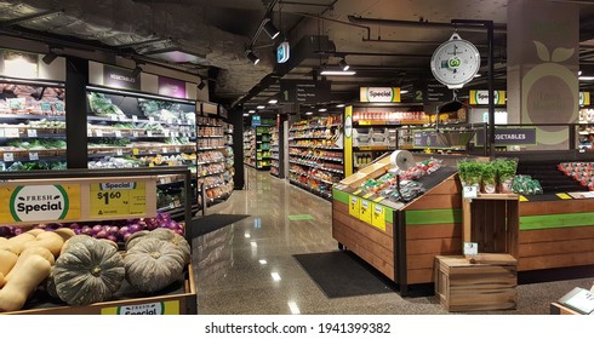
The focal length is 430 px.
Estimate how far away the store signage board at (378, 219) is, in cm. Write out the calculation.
Opposite edges: (378, 204), (378, 229)
Real size: about 27.7 cm
Size in pixels = 229 - 204 = 25 px
Depth = focal length * real size / size in pixels = 430 * 27.7 / 25 = 476.4 cm
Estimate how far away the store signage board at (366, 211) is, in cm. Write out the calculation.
Opposite edges: (366, 200), (365, 222)
Real size: about 27.2 cm
Size in pixels = sqrt((366 - 365)^2 + (222 - 200)^2) = 22 px
Depth = focal length * real size / size in pixels = 430 * 27.2 / 22 = 531.6 cm
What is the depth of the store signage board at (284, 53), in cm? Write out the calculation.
Opposite edges: (283, 41), (283, 63)
Real size: about 38.2 cm
Size in pixels = 63 - 41 = 22 px
Depth = focal length * real size / size in pixels = 430 * 38.2 / 22 = 746.6 cm
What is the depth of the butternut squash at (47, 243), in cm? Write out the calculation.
Opposite edges: (25, 244), (59, 253)
Real size: about 15.9 cm
Size in pixels = sqrt((59 - 25)^2 + (253 - 244)^2) = 35 px
Depth = focal length * real size / size in pixels = 430 * 15.9 / 35 = 195.3 cm
